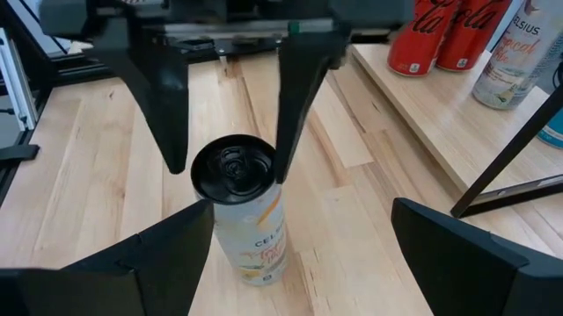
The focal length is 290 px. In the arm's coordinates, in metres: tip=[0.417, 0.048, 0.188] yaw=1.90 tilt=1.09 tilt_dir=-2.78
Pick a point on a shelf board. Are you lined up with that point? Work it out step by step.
Shelf board: at (464, 131)
Where the gripper would land, going straight down: below the picture
Gap right in the picture: about 0.205 m
Gap up in the picture: about 0.195 m
Picture right, in the arm's axes = (cos(yaw), sin(yaw)) = (cos(1.90), sin(1.90)) = (-0.323, 0.946)
Picture up, in the arm's axes = (-sin(yaw), cos(yaw)) = (-0.946, -0.323)
Move = gap right * picture right + gap up * picture up = 0.205 * (-0.323, 0.946) + 0.195 * (-0.946, -0.323) = (-0.251, 0.131) m
New position = tip + move = (0.417, 0.048) + (-0.251, 0.131) = (0.166, 0.179) m
Distance to move = sqrt((-0.251)^2 + 0.131^2) = 0.283 m
Lined up (within 0.02 m)? 0.283 >= 0.02, so no
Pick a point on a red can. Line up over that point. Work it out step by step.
Red can: at (415, 46)
Where the gripper would land, going straight down: below the picture
Gap right in the picture: about 0.164 m
Gap up in the picture: about 0.302 m
Picture right, in the arm's axes = (cos(yaw), sin(yaw)) = (cos(1.90), sin(1.90)) = (-0.323, 0.946)
Picture up, in the arm's axes = (-sin(yaw), cos(yaw)) = (-0.946, -0.323)
Move = gap right * picture right + gap up * picture up = 0.164 * (-0.323, 0.946) + 0.302 * (-0.946, -0.323) = (-0.339, 0.058) m
New position = tip + move = (0.417, 0.048) + (-0.339, 0.058) = (0.078, 0.106) m
Distance to move = sqrt((-0.339)^2 + 0.058^2) = 0.344 m
Already lined up (within 0.02 m)? 0.344 >= 0.02, so no
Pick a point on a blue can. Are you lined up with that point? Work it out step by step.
Blue can: at (550, 135)
Where the gripper would land, going straight down: below the picture
Gap right in the picture: about 0.285 m
Gap up in the picture: about 0.172 m
Picture right, in the arm's axes = (cos(yaw), sin(yaw)) = (cos(1.90), sin(1.90)) = (-0.323, 0.946)
Picture up, in the arm's axes = (-sin(yaw), cos(yaw)) = (-0.946, -0.323)
Move = gap right * picture right + gap up * picture up = 0.285 * (-0.323, 0.946) + 0.172 * (-0.946, -0.323) = (-0.255, 0.214) m
New position = tip + move = (0.417, 0.048) + (-0.255, 0.214) = (0.162, 0.262) m
Distance to move = sqrt((-0.255)^2 + 0.214^2) = 0.333 m
Lined up (within 0.02 m)? 0.333 >= 0.02, so no
